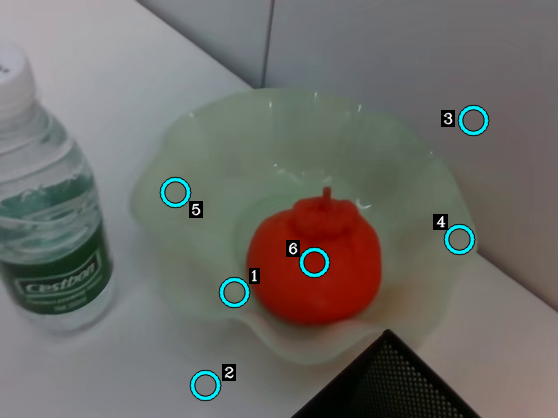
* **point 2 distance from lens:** 31.4 centimetres.
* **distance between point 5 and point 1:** 7.7 centimetres.
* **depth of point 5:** 34.9 centimetres.
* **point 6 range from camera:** 31.1 centimetres.
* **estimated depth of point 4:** 34.6 centimetres.
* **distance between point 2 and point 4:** 18.5 centimetres.
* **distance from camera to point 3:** 35.6 centimetres.
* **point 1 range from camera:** 35.3 centimetres.
